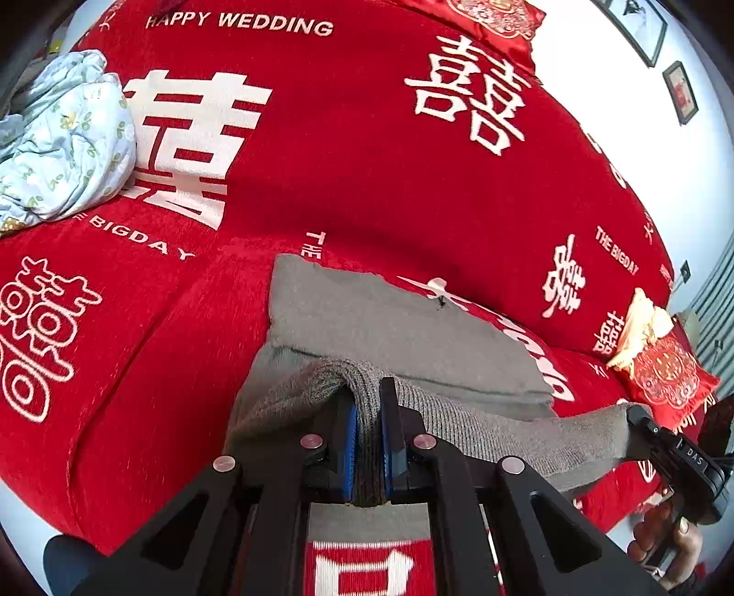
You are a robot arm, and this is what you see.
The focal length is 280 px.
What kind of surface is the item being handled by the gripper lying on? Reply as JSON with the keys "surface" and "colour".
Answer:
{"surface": "fabric-covered seat", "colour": "red"}
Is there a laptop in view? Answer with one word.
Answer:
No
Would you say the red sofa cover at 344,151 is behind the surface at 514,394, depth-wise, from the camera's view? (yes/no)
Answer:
Yes.
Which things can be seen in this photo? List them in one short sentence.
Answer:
There is a grey knitted garment, a red cover with white lettering, a pale patterned cloth, red cushions, framed pictures on the wall, black grippers and a person's hand.
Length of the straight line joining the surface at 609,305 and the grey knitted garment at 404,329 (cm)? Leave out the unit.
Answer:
74.5
